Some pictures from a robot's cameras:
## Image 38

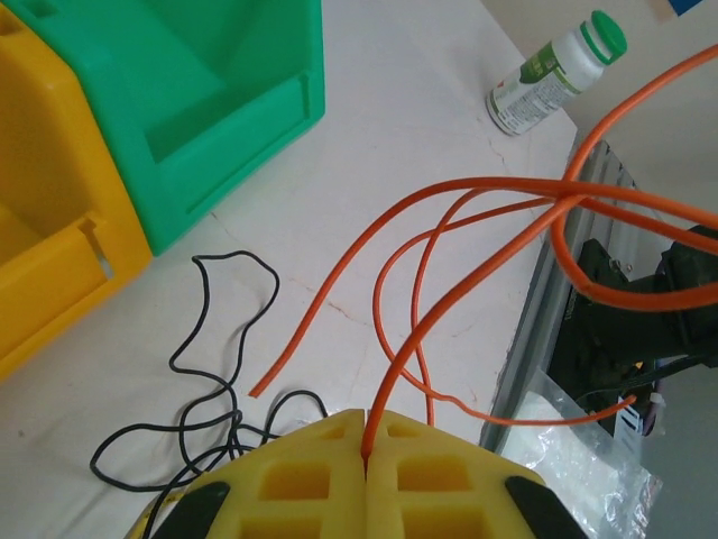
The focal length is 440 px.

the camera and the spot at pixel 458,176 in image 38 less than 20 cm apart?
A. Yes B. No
B
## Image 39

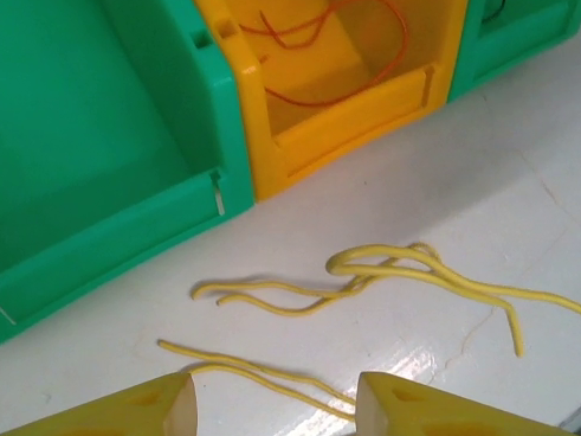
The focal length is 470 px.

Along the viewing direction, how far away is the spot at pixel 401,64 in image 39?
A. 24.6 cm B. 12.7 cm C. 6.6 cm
A
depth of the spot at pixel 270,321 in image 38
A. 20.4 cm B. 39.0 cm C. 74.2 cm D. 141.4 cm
A
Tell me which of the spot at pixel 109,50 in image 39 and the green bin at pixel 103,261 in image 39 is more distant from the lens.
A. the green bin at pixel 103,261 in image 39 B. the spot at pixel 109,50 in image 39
B
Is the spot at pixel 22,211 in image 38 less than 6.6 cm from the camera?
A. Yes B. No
B
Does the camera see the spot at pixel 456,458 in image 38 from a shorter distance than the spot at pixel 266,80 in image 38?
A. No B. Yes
B
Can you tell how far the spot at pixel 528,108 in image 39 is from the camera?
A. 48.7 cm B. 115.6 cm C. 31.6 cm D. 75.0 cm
C
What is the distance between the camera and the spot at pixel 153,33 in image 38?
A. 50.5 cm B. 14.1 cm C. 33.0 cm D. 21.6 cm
D
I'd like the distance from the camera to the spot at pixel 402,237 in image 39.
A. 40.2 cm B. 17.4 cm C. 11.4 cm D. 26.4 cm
D
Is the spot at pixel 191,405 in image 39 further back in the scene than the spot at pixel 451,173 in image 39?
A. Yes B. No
B
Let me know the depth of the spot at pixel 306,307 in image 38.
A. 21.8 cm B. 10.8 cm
A
